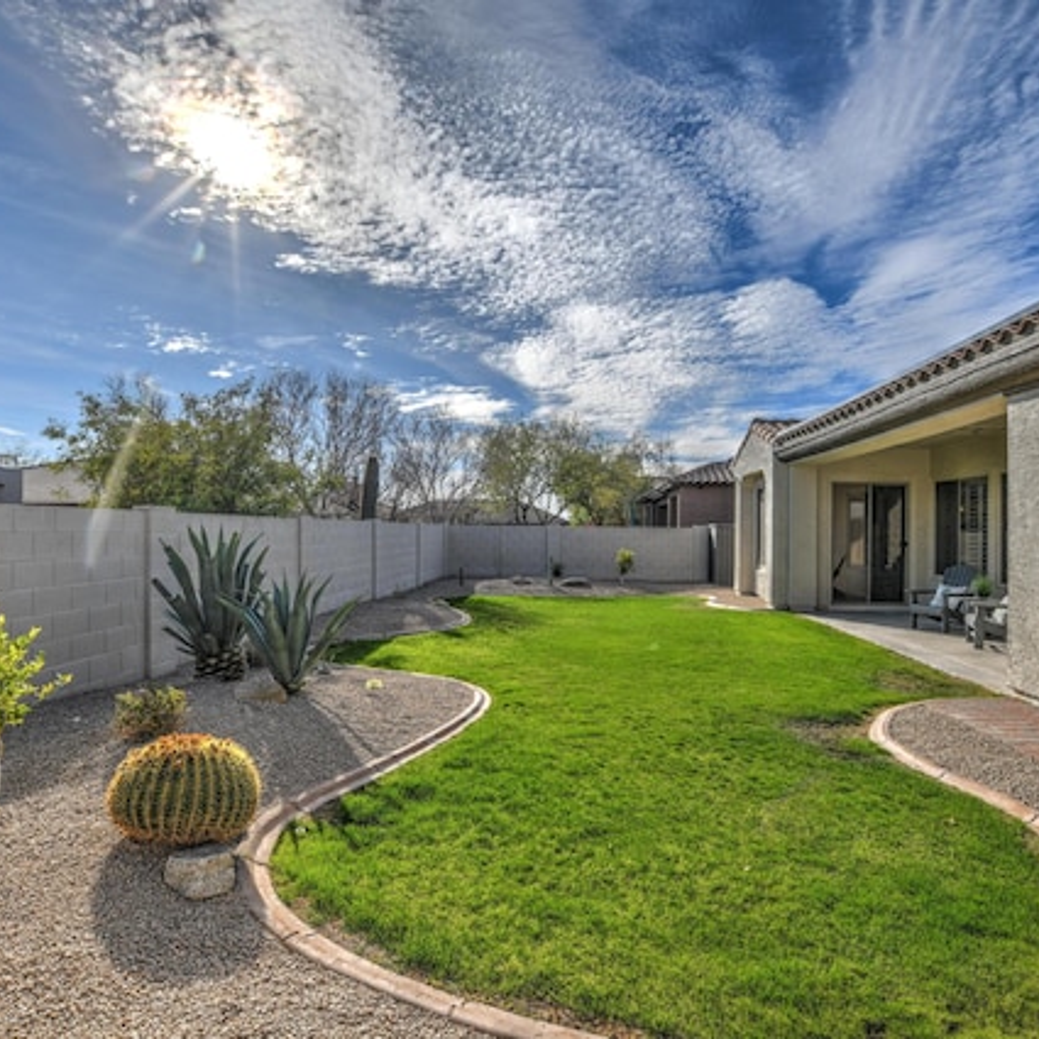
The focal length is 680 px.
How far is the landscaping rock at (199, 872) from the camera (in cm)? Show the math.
Edges: (162, 873), (237, 874)
Real span ~ 36.4 cm
Span in pixels = sqrt((237 - 162)**2 + (874 - 873)**2) = 75 px
Depth = focal length * real span / span in pixels = 680 * 36.4 / 75 = 330.0 cm
